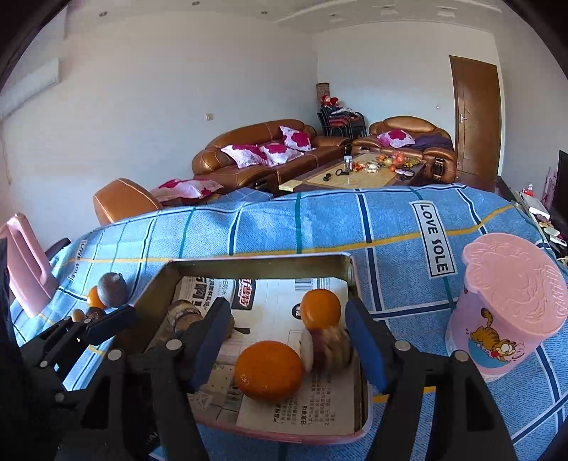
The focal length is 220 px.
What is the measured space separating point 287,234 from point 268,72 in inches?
138.12

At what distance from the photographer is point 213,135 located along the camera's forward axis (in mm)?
2341

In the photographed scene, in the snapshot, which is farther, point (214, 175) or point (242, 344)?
point (214, 175)

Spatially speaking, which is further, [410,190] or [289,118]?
[289,118]

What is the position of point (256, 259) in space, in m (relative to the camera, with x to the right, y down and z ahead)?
(-0.029, 0.014, 0.208)

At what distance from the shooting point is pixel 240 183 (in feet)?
5.866

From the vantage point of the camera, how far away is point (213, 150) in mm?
2172

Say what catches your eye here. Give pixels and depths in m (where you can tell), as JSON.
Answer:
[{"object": "big orange", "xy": [268, 370], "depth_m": 0.119}, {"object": "pink lidded cup", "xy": [511, 312]}]

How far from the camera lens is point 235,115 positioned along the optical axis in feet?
8.079

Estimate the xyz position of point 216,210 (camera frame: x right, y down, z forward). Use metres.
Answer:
(-0.098, -0.048, 0.295)

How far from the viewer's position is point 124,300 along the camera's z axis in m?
0.231

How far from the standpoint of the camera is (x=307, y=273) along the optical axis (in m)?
0.212

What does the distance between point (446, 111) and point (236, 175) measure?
11.359 ft

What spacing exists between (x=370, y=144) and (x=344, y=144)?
390 millimetres

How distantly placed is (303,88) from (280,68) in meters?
0.624

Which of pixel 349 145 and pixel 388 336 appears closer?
pixel 388 336

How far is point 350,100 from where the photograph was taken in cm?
325.9

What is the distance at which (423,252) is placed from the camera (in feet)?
0.644
